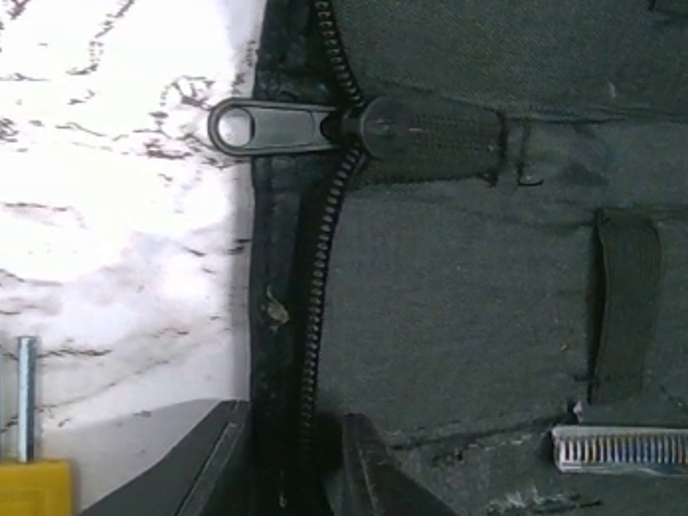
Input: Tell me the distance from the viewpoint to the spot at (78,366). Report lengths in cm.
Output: Measured from the camera, the spot at (78,366) is 13.7cm away.
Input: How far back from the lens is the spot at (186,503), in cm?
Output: From the lens, the spot at (186,503) is about 9.4cm away.
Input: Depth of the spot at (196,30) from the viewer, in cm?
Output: From where the picture was taken, the spot at (196,30) is about 14.2cm away.
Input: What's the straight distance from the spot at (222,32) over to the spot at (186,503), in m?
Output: The distance of the spot at (222,32) from the spot at (186,503) is about 0.087m.
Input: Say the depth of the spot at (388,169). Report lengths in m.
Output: The spot at (388,169) appears at a camera distance of 0.151m.
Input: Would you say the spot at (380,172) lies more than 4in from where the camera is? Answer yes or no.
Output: Yes
